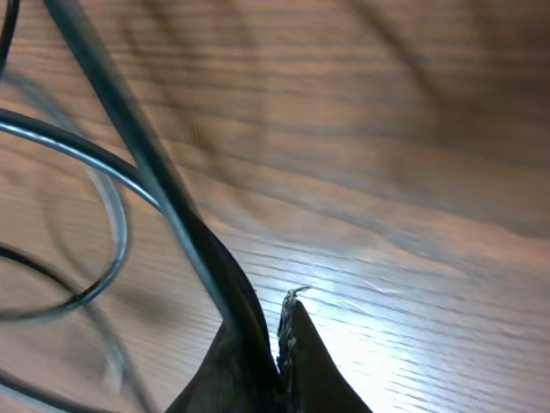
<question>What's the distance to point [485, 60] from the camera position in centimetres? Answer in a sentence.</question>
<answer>From where the picture was taken, point [485, 60] is about 14.1 centimeters away.</answer>
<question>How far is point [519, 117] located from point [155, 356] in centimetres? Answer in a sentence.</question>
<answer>distance from point [519, 117] to point [155, 356] is roughly 21.7 centimeters</answer>
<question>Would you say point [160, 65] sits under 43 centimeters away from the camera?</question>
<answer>Yep</answer>
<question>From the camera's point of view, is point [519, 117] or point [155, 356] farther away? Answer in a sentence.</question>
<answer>Of point [155, 356] and point [519, 117], the camera is farther from point [155, 356].</answer>
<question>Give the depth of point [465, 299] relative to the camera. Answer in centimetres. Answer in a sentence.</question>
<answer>The distance between the lens and point [465, 299] is 15.2 centimeters.</answer>
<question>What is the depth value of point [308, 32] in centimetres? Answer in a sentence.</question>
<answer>Judging by eye, point [308, 32] is 16.5 centimeters from the camera.</answer>
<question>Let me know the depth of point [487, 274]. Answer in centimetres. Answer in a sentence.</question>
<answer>The camera is separated from point [487, 274] by 14.8 centimeters.</answer>
